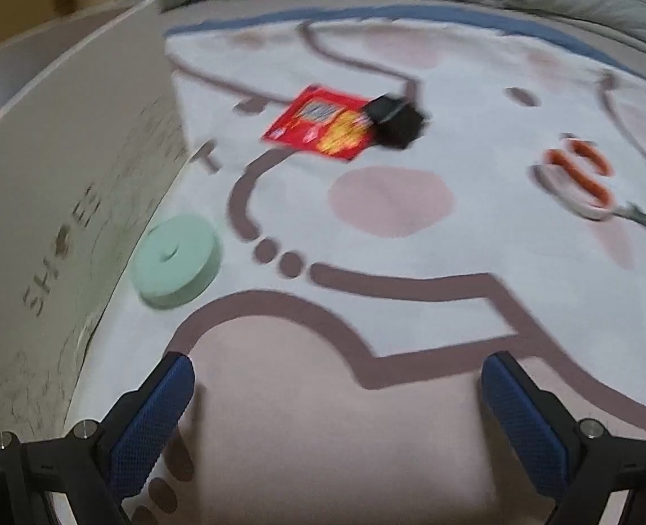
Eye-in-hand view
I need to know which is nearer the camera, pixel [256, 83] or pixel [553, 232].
Pixel [553, 232]
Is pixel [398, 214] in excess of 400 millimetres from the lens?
No
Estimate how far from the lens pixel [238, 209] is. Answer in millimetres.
Around 181 millimetres
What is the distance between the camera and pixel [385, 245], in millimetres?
Around 156 millimetres
